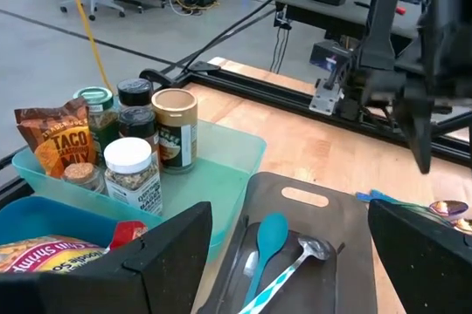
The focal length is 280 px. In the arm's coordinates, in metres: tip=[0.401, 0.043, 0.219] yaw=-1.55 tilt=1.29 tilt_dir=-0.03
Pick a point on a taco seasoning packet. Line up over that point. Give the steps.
Taco seasoning packet: at (58, 138)
Where the gripper would land: below the picture
Offset right in the picture ~ -0.222 m
Offset up in the picture ~ 0.193 m
Picture right, in the arm's axes = (cos(yaw), sin(yaw)) = (cos(-1.55), sin(-1.55)) = (0.021, -1.000)
Picture up, in the arm's axes = (-sin(yaw), cos(yaw)) = (1.000, 0.021)
Move = offset right * picture right + offset up * picture up = -0.222 * (0.021, -1.000) + 0.193 * (1.000, 0.021) = (0.188, 0.226) m
Goal = tip + move = (0.401, 0.043) + (0.188, 0.226) = (0.589, 0.269) m
Distance to move = sqrt(0.188**2 + 0.226**2) = 0.294 m
Lined up before moving (within 0.02 m)? 0.294 >= 0.02, so no
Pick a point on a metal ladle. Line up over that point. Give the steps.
Metal ladle: at (305, 251)
Where the gripper would land: below the picture
Offset right in the picture ~ 0.077 m
Offset up in the picture ~ 0.132 m
Picture right, in the arm's axes = (cos(yaw), sin(yaw)) = (cos(-1.55), sin(-1.55)) = (0.021, -1.000)
Picture up, in the arm's axes = (-sin(yaw), cos(yaw)) = (1.000, 0.021)
Move = offset right * picture right + offset up * picture up = 0.077 * (0.021, -1.000) + 0.132 * (1.000, 0.021) = (0.134, -0.074) m
Goal = tip + move = (0.401, 0.043) + (0.134, -0.074) = (0.535, -0.031) m
Distance to move = sqrt(0.134**2 + (-0.074)**2) = 0.153 m
Lined up before moving (within 0.02 m)? 0.153 >= 0.02, so no
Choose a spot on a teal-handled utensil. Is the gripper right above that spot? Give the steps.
Teal-handled utensil: at (268, 240)
Where the gripper would land: below the picture
Offset right in the picture ~ 0.033 m
Offset up in the picture ~ 0.144 m
Picture right, in the arm's axes = (cos(yaw), sin(yaw)) = (cos(-1.55), sin(-1.55)) = (0.021, -1.000)
Picture up, in the arm's axes = (-sin(yaw), cos(yaw)) = (1.000, 0.021)
Move = offset right * picture right + offset up * picture up = 0.033 * (0.021, -1.000) + 0.144 * (1.000, 0.021) = (0.145, -0.030) m
Goal = tip + move = (0.401, 0.043) + (0.145, -0.030) = (0.546, 0.013) m
Distance to move = sqrt(0.145**2 + (-0.030)**2) = 0.148 m
Lined up (within 0.02 m)? 0.148 >= 0.02, so no
